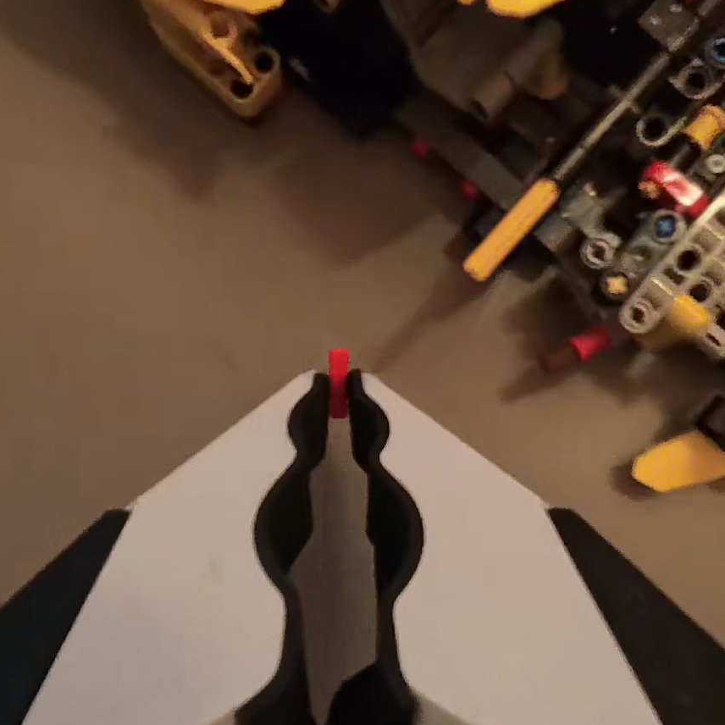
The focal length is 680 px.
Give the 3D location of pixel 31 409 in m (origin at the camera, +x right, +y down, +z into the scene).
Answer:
(-0.089, 0.014, 0.180)

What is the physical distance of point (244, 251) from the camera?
7.25 inches

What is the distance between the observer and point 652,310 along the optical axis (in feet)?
0.499

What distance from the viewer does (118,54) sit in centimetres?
19.1

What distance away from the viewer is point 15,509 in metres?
0.176

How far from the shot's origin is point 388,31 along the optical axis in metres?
0.162

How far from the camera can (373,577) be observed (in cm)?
17.2

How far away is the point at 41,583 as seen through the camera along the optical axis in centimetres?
8.0

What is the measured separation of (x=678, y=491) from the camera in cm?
17.3

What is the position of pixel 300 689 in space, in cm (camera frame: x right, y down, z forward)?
(-0.7, 3.8, 7.3)

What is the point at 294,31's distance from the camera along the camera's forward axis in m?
0.174
